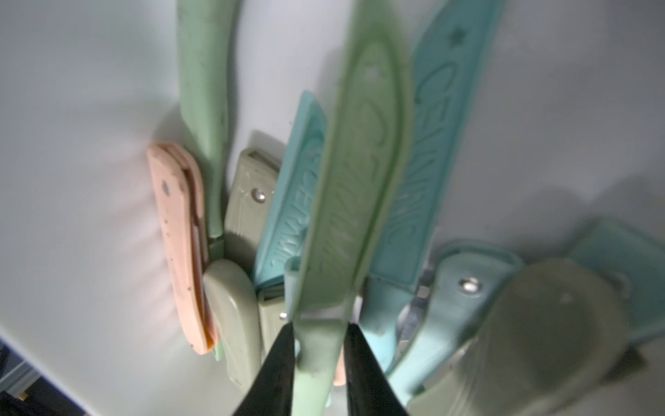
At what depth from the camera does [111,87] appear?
63mm

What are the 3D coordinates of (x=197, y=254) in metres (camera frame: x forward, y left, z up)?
(0.091, 0.048, -0.018)

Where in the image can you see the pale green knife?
[359, 180]

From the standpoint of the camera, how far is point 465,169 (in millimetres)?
67

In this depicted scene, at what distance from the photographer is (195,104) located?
0.070 m

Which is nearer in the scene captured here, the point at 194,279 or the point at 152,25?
the point at 152,25

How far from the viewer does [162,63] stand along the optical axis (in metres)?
0.071

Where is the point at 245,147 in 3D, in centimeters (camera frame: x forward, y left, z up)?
(8.4, 2.8, 1.9)

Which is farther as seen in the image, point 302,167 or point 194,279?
point 194,279

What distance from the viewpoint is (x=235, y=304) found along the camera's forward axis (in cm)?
9.0

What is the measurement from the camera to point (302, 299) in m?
0.083

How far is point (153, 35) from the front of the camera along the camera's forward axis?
0.219ft

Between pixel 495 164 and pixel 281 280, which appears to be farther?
pixel 281 280

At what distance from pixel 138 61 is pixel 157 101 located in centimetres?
1.1

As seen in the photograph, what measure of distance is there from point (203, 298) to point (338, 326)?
59 mm

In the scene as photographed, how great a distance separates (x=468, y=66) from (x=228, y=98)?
0.224ft

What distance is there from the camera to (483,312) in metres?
0.077

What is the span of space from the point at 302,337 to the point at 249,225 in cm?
4.4
